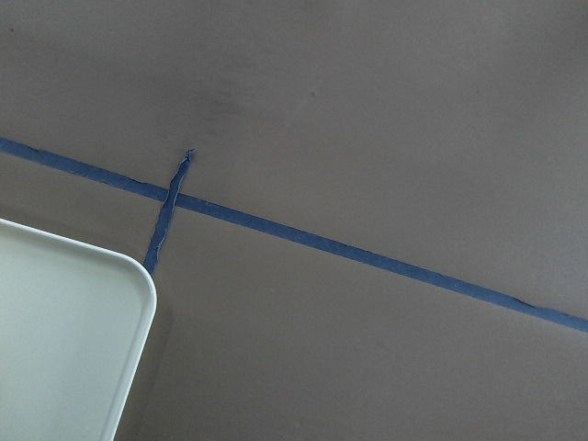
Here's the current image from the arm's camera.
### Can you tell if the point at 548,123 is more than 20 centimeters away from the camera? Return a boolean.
true

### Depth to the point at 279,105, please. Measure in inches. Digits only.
13.1

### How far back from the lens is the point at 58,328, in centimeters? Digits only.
30.0

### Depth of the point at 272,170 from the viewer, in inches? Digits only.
13.0

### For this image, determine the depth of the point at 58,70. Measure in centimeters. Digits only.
31.1

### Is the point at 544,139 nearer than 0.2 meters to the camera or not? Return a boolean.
false

